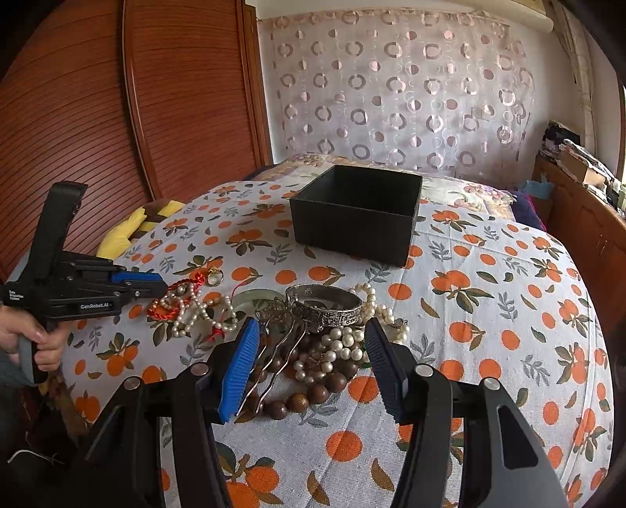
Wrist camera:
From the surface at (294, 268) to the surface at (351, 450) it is 17.7 cm.
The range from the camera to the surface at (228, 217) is 35.4 cm.
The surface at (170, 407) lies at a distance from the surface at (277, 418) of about 8.4 cm.
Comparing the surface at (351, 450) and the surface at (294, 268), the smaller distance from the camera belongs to the surface at (351, 450).
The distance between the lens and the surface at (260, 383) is 15.0 cm.
